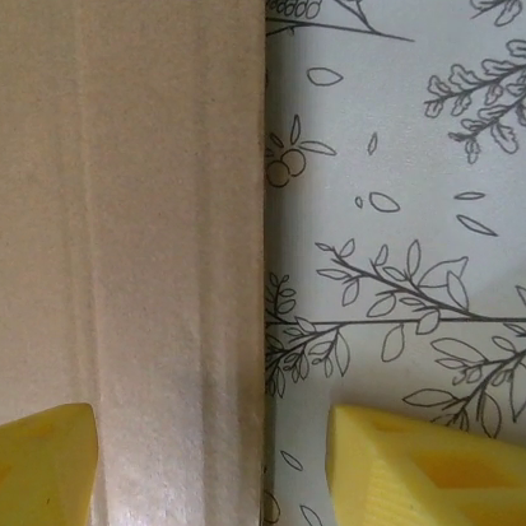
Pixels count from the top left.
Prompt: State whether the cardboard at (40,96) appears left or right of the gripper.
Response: Left.

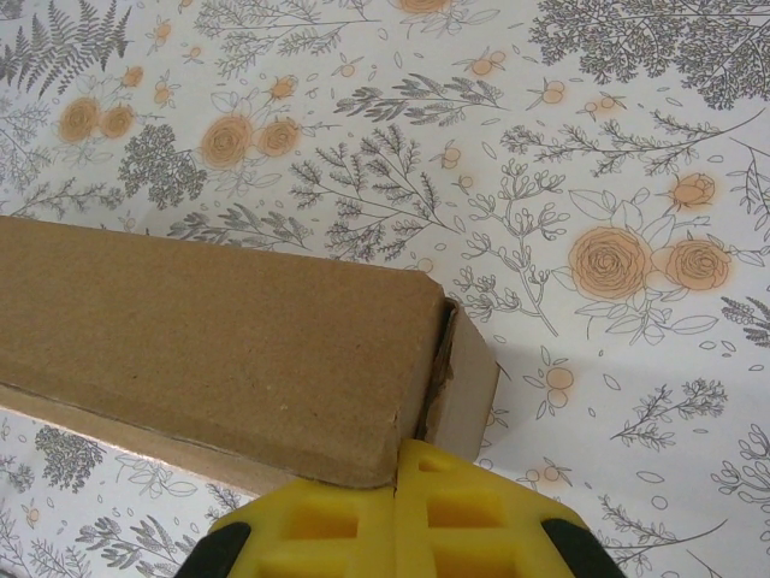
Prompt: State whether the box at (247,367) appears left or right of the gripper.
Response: Left.

